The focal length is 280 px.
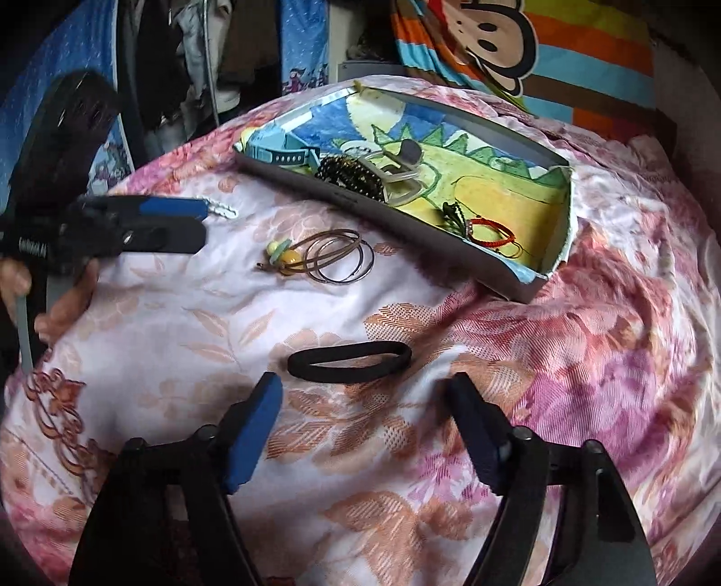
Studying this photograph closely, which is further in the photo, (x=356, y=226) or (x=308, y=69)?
(x=308, y=69)

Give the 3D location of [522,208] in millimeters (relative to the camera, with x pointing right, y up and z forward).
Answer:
(161, 96, 233)

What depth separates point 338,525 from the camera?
3.58 inches

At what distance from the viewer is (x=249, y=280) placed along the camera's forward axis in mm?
191

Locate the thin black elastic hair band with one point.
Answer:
(350, 362)

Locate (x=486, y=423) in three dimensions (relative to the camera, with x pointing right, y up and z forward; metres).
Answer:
(0.041, -0.039, 0.079)

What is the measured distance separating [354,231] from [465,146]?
216 mm

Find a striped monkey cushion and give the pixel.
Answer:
(495,41)

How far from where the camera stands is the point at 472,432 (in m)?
0.083

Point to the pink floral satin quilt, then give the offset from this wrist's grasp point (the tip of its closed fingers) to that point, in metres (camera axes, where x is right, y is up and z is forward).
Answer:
(586, 361), offset (0.129, 0.003, -0.010)

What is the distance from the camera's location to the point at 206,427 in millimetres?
74

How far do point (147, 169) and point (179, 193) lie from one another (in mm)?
171

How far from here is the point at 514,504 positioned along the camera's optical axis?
4.5 cm

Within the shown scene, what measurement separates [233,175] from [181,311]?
8.25 inches

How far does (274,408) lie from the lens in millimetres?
102

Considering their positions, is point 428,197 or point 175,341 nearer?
point 175,341

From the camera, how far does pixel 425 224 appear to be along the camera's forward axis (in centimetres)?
17.7

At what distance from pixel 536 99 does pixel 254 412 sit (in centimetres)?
163.9

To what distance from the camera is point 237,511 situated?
0.081 m
